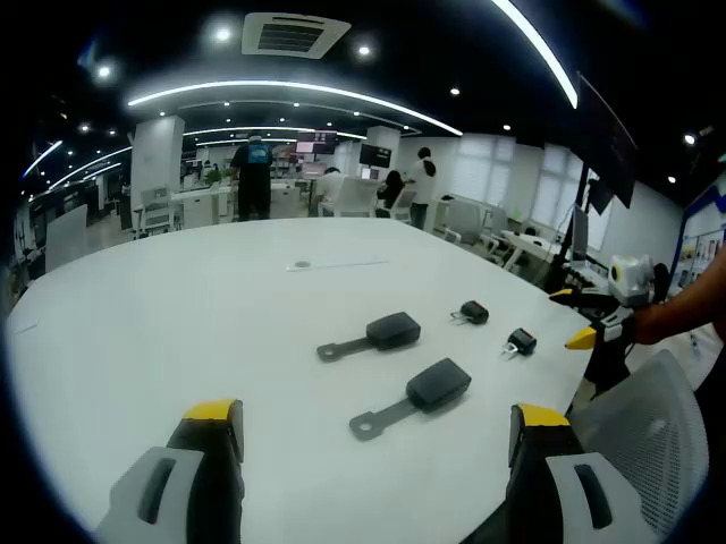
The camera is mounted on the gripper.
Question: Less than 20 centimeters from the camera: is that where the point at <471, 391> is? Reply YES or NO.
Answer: NO

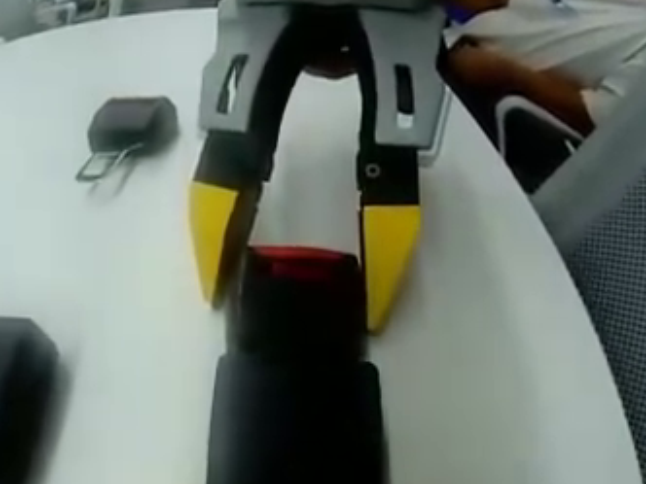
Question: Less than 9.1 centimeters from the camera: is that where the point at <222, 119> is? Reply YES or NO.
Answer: NO

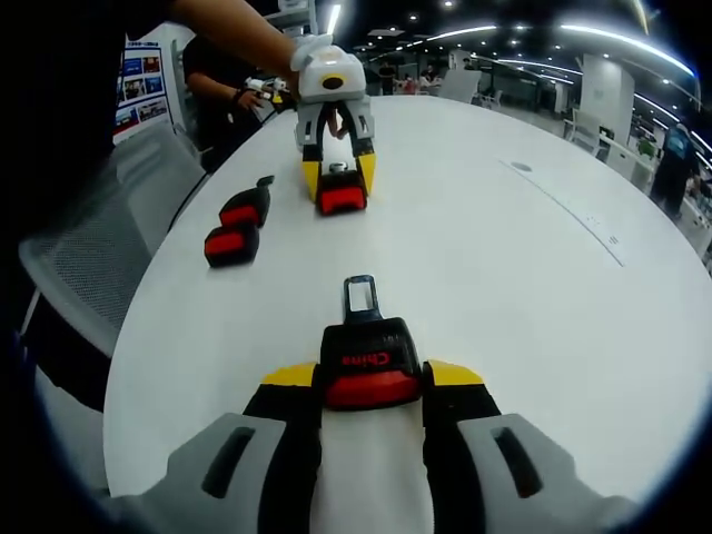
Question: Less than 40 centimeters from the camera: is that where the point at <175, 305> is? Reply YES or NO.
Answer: YES

